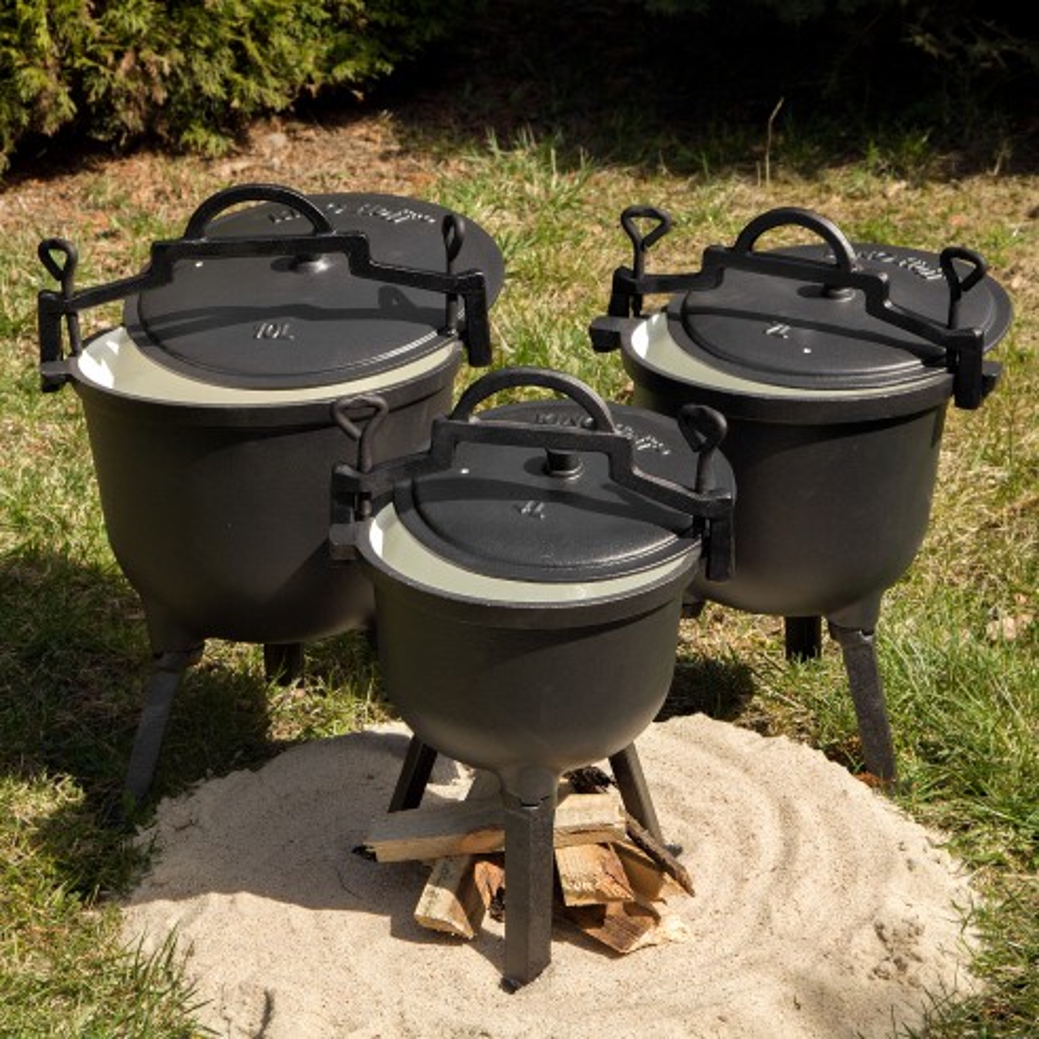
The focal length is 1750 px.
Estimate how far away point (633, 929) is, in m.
2.988
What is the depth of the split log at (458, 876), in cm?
297.9
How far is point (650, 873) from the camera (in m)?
3.041
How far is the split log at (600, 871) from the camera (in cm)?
295.1
